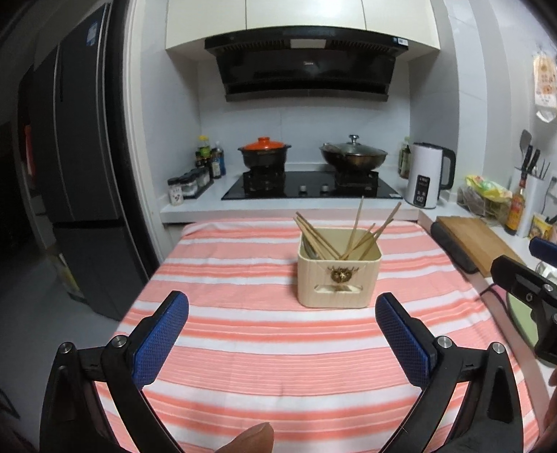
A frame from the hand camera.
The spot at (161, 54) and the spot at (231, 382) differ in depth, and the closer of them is the spot at (231, 382).
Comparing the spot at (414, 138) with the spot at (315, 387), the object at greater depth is the spot at (414, 138).
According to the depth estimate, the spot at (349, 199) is 82.8 centimetres from the camera.
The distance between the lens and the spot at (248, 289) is 50.4 centimetres.
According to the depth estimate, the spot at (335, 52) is 80.0 centimetres from the camera.
